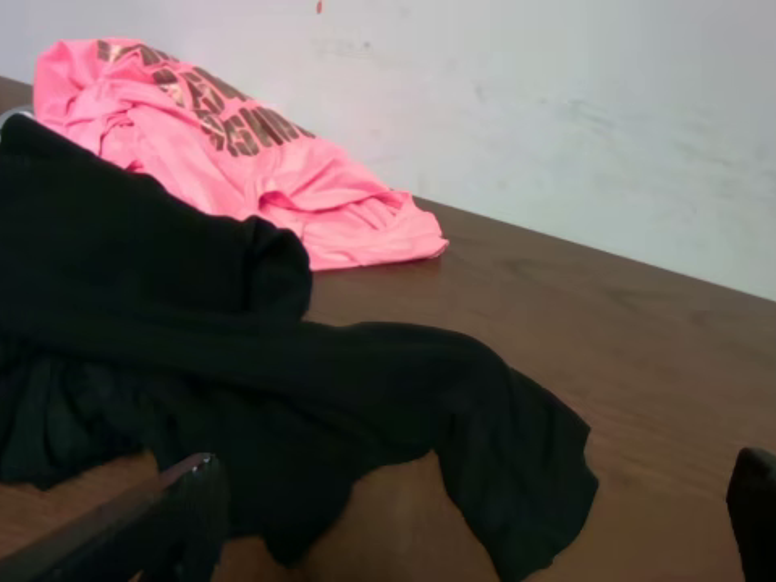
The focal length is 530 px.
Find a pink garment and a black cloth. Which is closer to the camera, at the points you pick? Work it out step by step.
Pink garment: pixel (131, 102), depth ~ 48.3 cm
Black cloth: pixel (134, 345), depth ~ 22.7 cm
Depths: 22.7 < 48.3
Closer: black cloth
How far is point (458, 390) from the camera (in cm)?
31.1
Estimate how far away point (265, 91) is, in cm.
56.8
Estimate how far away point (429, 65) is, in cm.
54.4
